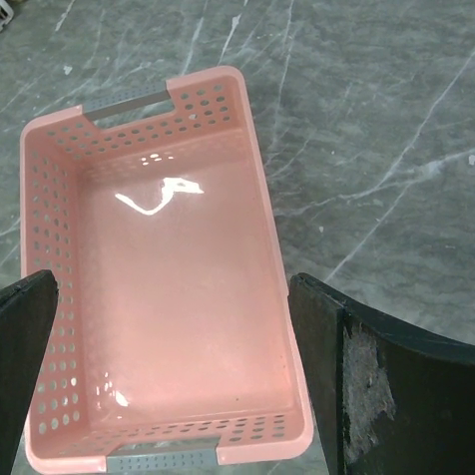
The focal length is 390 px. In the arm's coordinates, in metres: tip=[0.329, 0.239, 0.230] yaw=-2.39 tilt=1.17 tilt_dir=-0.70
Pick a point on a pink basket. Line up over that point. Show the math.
Pink basket: pixel (172, 369)
Spot straight below the gripper: (249, 313)
Error right in the image ≈ -0.073 m
Error up in the image ≈ -0.050 m
Image right, in the arm's axes = (cos(yaw), sin(yaw)) = (cos(-2.39), sin(-2.39)) = (-0.731, -0.683)
Image up, in the arm's axes = (-sin(yaw), cos(yaw)) = (0.683, -0.731)
Move = error right * image right + error up * image up = -0.073 * (-0.731, -0.683) + (-0.050) * (0.683, -0.731) = (0.019, 0.086) m
New position = tip + move = (0.329, 0.239) + (0.019, 0.086) = (0.348, 0.325) m
Distance to move = sqrt(0.019^2 + 0.086^2) = 0.088 m
Already lined up (within 0.02 m)? 0.088 >= 0.02, so no
